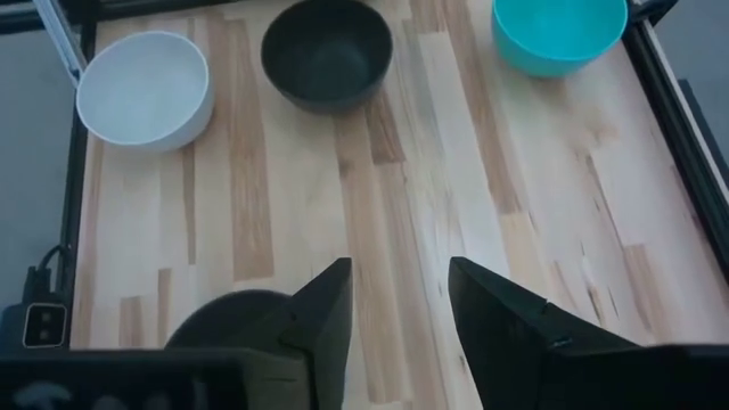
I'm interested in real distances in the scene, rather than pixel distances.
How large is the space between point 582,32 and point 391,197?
0.31 m

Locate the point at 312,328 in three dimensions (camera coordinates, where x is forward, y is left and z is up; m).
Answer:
(0.065, 0.009, -0.021)

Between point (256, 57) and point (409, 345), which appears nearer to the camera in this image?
point (409, 345)

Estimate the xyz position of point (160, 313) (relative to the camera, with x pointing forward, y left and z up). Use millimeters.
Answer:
(411, 230, -119)

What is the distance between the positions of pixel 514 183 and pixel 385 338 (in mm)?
235

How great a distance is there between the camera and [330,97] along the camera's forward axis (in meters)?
0.47

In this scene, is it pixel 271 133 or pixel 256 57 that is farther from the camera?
pixel 256 57

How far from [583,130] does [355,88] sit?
290 millimetres

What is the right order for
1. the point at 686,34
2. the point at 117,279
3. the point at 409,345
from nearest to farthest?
the point at 409,345, the point at 117,279, the point at 686,34

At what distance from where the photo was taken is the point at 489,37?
1.661ft

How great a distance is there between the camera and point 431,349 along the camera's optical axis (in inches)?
15.43

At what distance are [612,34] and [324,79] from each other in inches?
13.39

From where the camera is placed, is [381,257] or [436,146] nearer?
[381,257]

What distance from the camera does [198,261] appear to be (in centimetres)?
42.7

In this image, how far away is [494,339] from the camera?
7.6cm

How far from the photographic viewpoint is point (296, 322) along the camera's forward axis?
0.218 feet

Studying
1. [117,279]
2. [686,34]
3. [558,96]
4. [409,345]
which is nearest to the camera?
[409,345]

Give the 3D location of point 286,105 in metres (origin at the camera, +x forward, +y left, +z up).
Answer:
(0.484, 0.104, 0.134)

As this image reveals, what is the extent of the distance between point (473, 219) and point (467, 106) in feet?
0.49

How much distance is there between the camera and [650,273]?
40.7 centimetres

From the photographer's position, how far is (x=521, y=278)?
1.345ft

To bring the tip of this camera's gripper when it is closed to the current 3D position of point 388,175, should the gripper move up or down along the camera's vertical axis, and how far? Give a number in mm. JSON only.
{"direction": "up", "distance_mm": 57}

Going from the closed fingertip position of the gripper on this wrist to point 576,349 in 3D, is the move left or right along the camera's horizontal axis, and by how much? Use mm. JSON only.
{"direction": "right", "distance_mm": 22}

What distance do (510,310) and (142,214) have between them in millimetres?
479

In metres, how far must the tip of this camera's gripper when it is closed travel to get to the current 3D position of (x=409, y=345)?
0.31

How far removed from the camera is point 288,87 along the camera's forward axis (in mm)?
449

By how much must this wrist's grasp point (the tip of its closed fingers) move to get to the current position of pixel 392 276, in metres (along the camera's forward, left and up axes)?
(0.306, -0.019, -0.058)
